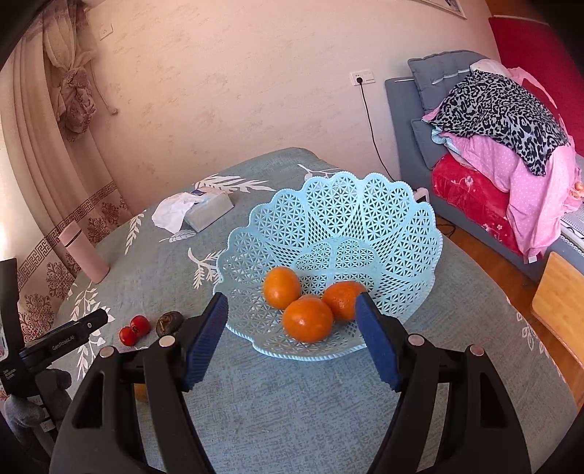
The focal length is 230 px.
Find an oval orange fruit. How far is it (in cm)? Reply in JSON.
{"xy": [283, 288], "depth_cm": 20.1}
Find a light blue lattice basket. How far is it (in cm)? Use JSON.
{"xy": [365, 231], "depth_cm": 24.7}
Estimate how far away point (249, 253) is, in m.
0.26
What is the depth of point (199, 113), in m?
0.93
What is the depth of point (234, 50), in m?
0.81
